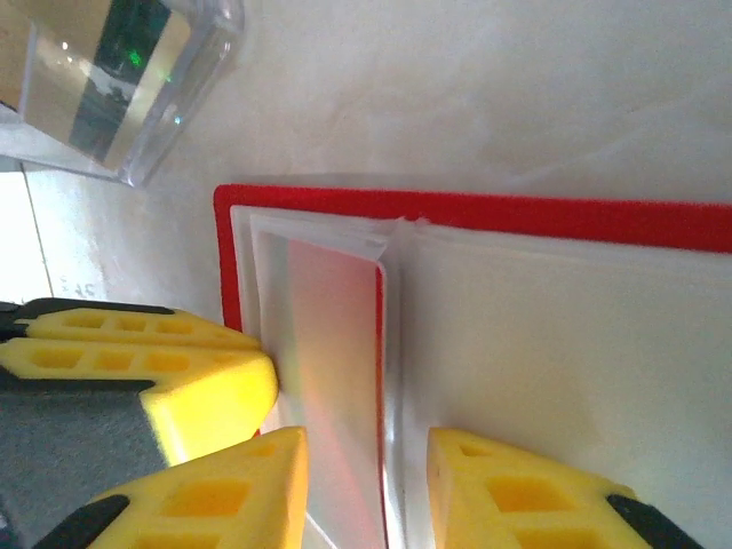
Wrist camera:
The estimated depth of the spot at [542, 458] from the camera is 3 inches.
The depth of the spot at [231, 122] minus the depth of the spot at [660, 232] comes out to 3 inches.
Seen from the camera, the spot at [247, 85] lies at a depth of 5 inches.
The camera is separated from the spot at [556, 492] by 3 inches.
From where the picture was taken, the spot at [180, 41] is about 5 inches away.
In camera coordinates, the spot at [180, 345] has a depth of 5 inches.
